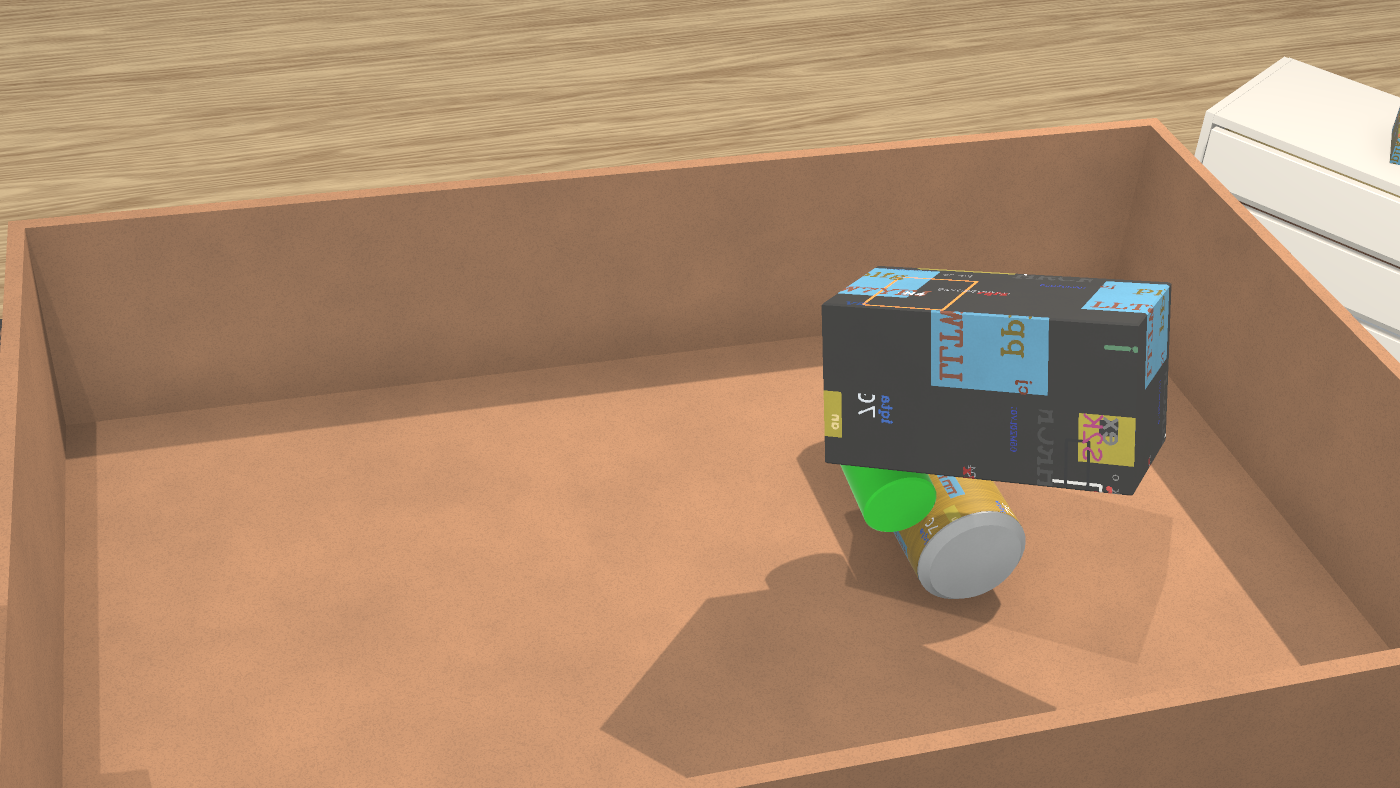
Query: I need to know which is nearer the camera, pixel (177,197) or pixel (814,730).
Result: It looks like pixel (814,730) is nearer.
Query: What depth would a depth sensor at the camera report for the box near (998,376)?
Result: Estimated at 27.4 in.
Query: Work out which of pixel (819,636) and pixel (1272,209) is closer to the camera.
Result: I'd say pixel (819,636).
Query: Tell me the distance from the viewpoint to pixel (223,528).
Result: I'd estimate 32.4 in.
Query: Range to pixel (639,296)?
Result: Around 36.5 in.
